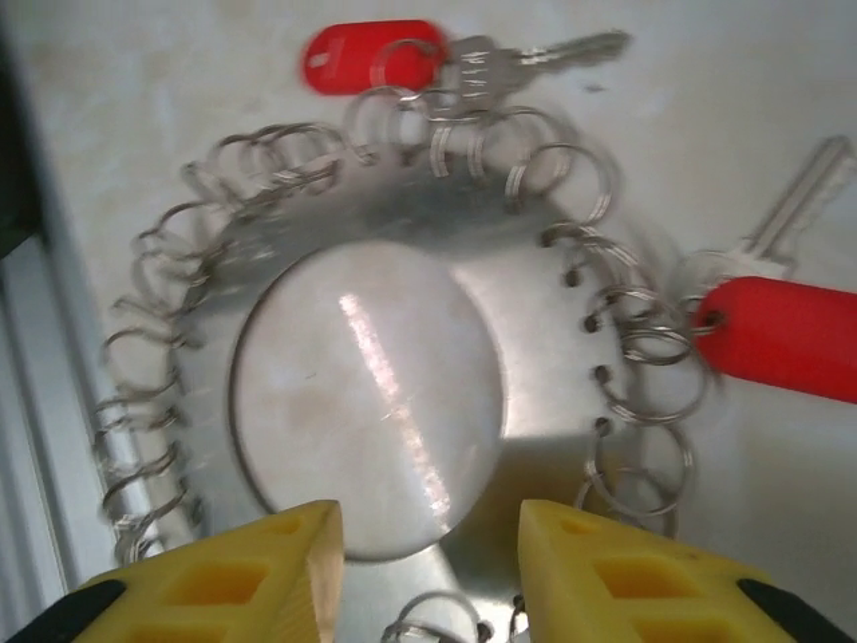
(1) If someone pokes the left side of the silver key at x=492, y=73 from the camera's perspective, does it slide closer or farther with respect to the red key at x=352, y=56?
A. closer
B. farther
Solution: B.
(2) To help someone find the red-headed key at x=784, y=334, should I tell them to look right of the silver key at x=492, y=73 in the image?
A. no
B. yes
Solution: B.
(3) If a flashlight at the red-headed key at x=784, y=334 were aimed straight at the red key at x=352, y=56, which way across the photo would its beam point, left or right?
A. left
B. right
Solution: A.
